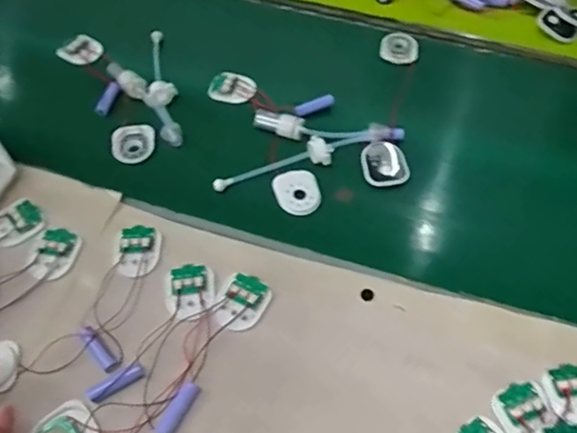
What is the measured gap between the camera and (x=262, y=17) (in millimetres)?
856

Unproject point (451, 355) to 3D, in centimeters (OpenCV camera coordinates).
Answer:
(15.2, 13.0, 50.7)

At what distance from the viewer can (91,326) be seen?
20.78 inches

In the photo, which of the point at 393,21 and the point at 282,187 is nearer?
the point at 282,187

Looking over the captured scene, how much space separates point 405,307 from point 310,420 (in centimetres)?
14.2

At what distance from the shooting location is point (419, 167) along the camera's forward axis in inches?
34.03

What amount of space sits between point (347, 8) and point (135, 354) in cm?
61.3

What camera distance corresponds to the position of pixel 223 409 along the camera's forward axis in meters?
0.486

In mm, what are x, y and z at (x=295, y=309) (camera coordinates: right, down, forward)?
(7, 92, 540)

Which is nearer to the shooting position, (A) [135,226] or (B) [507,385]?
(B) [507,385]

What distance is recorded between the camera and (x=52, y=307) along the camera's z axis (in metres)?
0.542

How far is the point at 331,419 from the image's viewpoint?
0.485 metres

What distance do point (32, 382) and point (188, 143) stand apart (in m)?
0.329

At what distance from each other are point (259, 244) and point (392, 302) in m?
0.155

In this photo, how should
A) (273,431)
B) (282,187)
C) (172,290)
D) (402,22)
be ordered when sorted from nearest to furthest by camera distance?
(273,431) < (172,290) < (282,187) < (402,22)

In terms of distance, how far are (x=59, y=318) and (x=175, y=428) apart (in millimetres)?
160

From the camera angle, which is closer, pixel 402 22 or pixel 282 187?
pixel 282 187

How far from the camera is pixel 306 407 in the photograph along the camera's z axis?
1.608 feet

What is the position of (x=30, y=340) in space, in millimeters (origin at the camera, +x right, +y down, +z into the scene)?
(-250, 120, 526)

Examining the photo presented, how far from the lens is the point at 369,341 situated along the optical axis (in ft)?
1.701

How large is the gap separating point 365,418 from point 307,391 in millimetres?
57

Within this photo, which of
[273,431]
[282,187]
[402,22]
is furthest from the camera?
[402,22]

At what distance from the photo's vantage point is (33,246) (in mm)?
590
